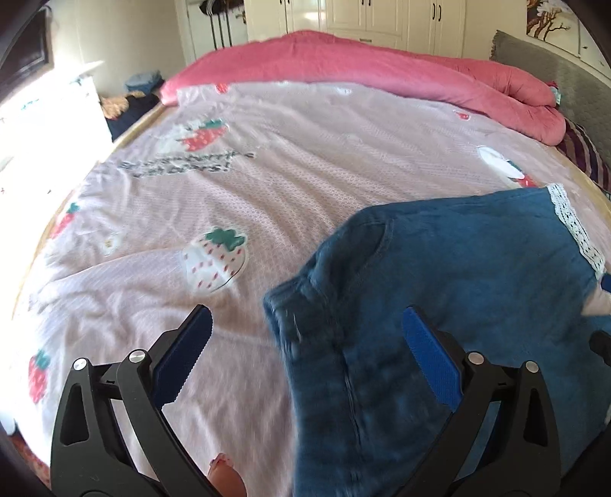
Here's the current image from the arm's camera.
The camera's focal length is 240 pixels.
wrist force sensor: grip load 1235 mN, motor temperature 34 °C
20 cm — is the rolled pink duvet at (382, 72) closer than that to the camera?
no
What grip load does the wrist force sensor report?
The grip load is 1235 mN.
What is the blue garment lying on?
the strawberry-print bedsheet
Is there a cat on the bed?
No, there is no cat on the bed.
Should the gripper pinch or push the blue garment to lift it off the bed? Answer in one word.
Pinch
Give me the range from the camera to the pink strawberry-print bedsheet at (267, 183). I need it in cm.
25.8
